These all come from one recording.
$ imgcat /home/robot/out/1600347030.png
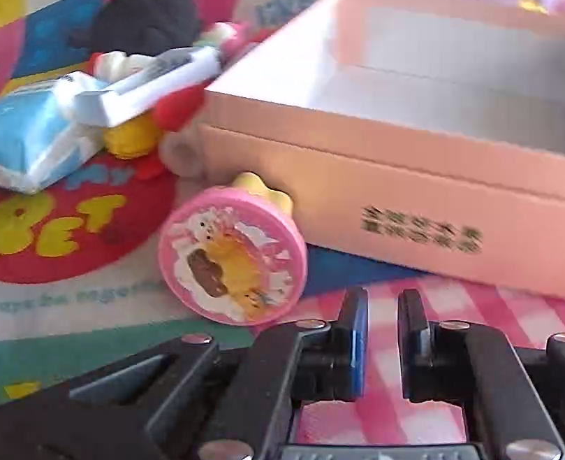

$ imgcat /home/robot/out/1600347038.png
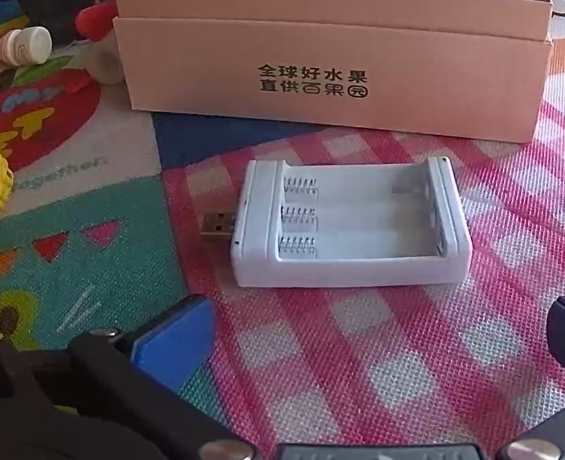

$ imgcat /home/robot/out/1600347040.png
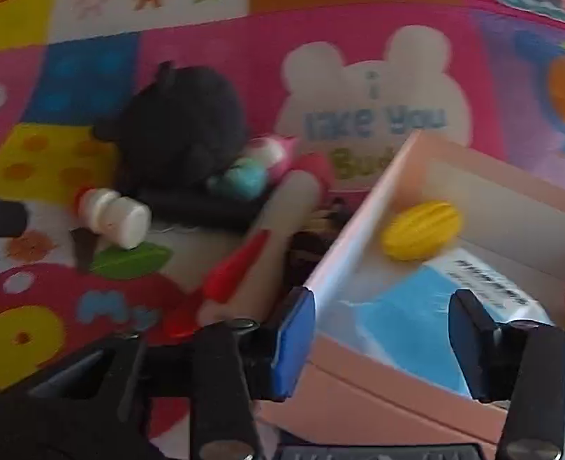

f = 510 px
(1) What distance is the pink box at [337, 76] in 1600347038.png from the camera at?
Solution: 21.6 cm
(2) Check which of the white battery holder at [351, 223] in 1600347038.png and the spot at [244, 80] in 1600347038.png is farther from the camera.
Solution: The spot at [244, 80] in 1600347038.png
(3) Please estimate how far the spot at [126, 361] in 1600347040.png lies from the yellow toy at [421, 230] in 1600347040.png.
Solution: 25.1 cm
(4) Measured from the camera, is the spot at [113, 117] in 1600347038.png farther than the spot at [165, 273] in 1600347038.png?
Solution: Yes
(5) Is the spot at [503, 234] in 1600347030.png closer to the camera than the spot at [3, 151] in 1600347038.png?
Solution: Yes
